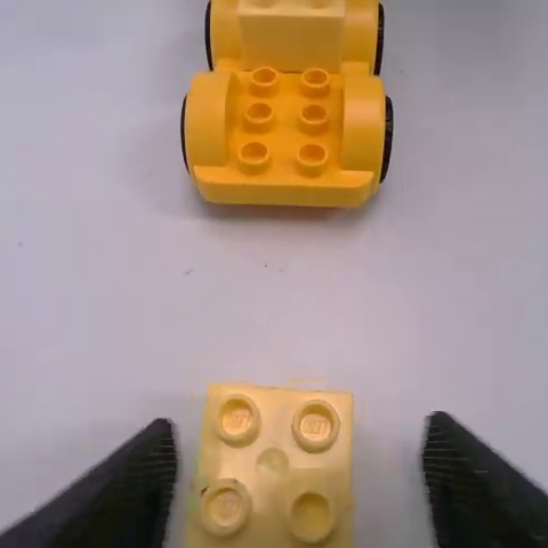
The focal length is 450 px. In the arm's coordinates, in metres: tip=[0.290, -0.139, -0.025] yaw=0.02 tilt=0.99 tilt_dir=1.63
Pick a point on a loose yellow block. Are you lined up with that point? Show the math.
Loose yellow block: pixel (273, 462)
Where the gripper would land, going straight down: (302, 440)
Gap right in the image ≈ -0.005 m
Gap up in the image ≈ -0.005 m
Image right, in the arm's axes = (cos(yaw), sin(yaw)) = (cos(0.02), sin(0.02)) = (1.000, 0.020)
Image up, in the arm's axes = (-sin(yaw), cos(yaw)) = (-0.020, 1.000)
Move = gap right × image right + gap up × image up = -0.005 × (1.000, 0.020) + (-0.005) × (-0.020, 1.000) = (-0.005, -0.005) m
Goal = tip + move = (0.290, -0.139) + (-0.005, -0.005) = (0.285, -0.144) m
Distance to move = √((-0.005)² + (-0.005)²) = 0.007 m
Lined up (within 0.02 m)? 0.007 < 0.02, so yes
